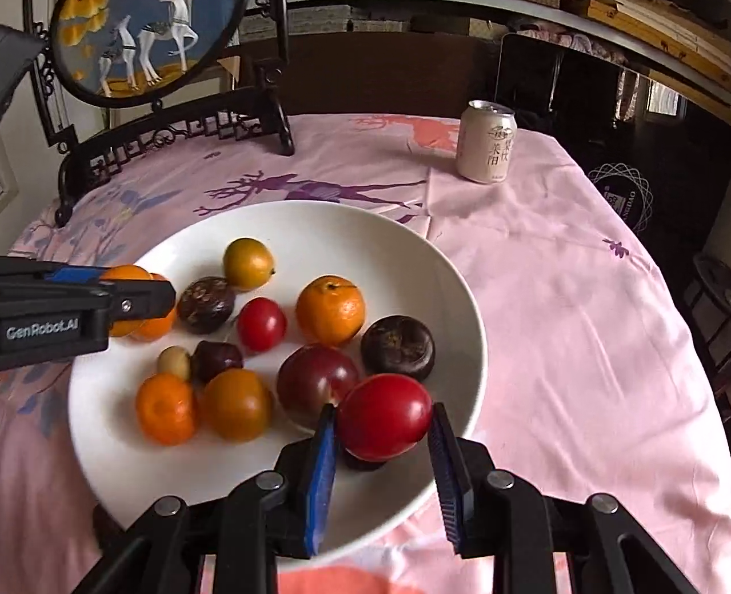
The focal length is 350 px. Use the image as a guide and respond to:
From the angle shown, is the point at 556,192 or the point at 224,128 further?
the point at 224,128

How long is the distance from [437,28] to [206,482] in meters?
1.27

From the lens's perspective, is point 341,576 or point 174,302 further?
point 174,302

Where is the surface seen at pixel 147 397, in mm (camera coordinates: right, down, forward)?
(-111, 48, 147)

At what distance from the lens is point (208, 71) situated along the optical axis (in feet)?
3.14

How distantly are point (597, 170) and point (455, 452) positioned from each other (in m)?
1.17

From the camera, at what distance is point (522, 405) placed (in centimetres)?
17.9

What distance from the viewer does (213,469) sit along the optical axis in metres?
0.15

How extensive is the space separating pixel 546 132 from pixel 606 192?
0.957ft

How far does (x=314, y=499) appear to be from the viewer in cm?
6.9

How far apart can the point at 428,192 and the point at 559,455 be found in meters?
0.28

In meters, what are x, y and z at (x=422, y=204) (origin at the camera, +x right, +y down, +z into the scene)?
(0.054, -0.089, 0.330)

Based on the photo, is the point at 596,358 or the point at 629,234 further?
the point at 629,234

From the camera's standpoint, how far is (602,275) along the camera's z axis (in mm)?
254

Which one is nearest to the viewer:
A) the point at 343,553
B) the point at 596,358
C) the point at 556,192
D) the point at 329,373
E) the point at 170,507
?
the point at 170,507

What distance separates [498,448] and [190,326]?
0.649 ft

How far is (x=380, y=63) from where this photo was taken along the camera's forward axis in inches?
36.31

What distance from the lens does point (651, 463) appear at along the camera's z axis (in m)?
0.14

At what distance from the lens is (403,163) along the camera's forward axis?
0.41 meters

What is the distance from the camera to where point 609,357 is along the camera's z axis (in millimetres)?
196

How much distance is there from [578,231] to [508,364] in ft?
0.61

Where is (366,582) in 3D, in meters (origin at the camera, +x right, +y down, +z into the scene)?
(-0.002, 0.127, 0.120)

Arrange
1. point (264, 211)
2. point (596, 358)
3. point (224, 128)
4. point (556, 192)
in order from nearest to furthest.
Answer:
point (596, 358) → point (264, 211) → point (556, 192) → point (224, 128)
